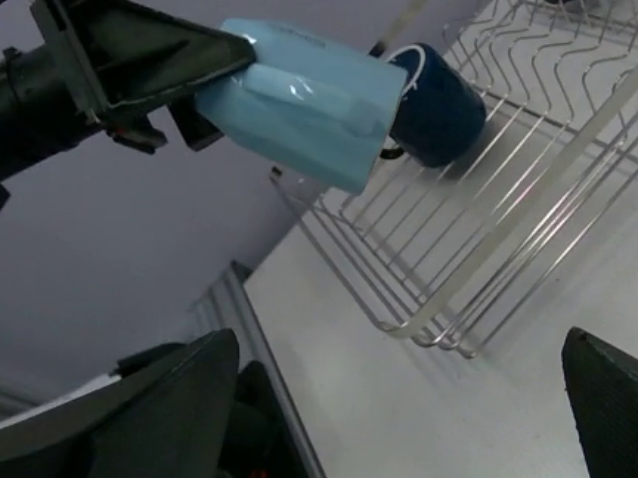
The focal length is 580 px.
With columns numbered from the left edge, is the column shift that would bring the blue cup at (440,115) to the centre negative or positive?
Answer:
negative
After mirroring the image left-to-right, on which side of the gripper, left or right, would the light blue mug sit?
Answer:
right
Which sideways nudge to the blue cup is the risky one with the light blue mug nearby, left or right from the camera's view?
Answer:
left
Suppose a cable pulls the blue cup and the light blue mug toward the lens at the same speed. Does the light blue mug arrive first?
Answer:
yes
